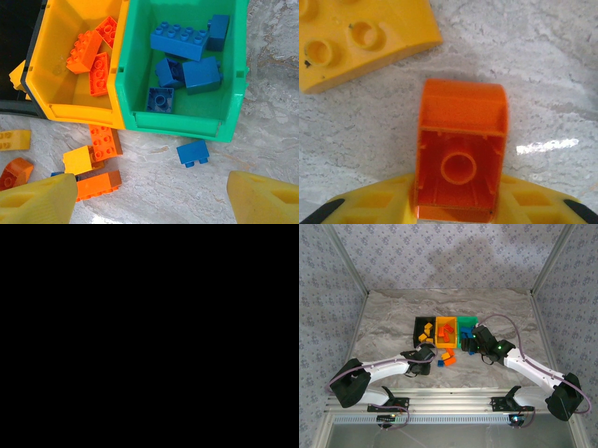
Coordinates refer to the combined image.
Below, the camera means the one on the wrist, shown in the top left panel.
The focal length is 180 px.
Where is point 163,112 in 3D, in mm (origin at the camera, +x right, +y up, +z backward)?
(17, -1, -224)

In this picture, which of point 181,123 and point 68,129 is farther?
point 68,129

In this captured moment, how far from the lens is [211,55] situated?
0.241m

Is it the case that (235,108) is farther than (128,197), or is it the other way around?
(128,197)

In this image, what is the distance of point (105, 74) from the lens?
0.892ft

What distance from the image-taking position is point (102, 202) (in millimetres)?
246

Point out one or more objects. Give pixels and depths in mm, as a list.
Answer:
- black bin (16, 107): 273 mm

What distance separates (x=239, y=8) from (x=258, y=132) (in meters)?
0.135

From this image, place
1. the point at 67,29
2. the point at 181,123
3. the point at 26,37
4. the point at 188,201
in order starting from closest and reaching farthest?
the point at 181,123
the point at 188,201
the point at 67,29
the point at 26,37

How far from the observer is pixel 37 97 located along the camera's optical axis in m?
0.234

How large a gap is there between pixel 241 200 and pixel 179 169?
5.93 inches

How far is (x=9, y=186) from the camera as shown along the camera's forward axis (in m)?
0.273

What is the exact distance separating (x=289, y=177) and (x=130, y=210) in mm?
190

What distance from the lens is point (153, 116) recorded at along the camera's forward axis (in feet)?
0.662

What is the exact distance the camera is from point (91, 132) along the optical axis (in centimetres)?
24.8

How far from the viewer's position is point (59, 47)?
0.255 metres

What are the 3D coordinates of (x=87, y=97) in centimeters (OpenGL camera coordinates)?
(-9.8, 2.3, -28.2)

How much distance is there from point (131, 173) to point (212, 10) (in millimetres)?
240
